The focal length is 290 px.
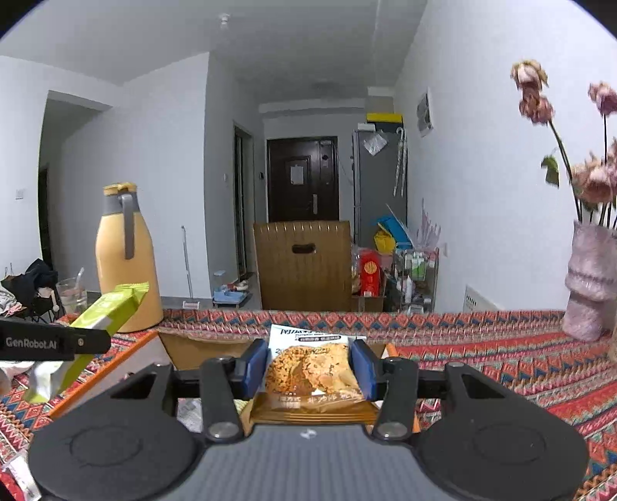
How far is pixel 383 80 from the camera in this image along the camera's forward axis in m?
2.80

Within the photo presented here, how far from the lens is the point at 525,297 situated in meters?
0.81

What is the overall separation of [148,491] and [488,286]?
136.8cm

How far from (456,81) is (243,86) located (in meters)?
3.03

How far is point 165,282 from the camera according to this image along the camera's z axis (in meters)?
2.78

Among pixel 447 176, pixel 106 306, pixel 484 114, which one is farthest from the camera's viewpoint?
pixel 447 176

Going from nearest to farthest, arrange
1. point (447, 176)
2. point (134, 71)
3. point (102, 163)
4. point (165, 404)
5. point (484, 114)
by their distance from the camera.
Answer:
point (165, 404), point (484, 114), point (447, 176), point (134, 71), point (102, 163)

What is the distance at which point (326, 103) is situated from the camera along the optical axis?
12.494 feet

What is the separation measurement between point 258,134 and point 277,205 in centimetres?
124.6

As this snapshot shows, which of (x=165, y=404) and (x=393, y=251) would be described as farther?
(x=393, y=251)

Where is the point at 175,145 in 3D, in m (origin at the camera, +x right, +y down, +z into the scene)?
(-1.330, -1.319, 2.409)

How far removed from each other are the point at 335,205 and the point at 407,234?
2.21 metres

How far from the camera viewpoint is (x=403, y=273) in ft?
6.28

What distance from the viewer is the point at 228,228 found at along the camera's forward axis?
320.4 cm

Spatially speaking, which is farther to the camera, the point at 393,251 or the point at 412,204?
the point at 412,204

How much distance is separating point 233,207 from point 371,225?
1634 millimetres

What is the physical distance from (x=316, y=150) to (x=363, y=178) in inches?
77.75

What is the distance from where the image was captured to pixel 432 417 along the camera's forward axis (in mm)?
283

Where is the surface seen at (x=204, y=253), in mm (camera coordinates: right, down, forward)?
(-1019, -240, 2665)

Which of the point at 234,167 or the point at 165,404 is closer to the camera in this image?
the point at 165,404

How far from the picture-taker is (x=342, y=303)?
1.16 m

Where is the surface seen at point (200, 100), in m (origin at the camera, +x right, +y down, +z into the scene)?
(-1.070, -1.753, 2.278)

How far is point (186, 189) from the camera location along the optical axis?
99.22 inches
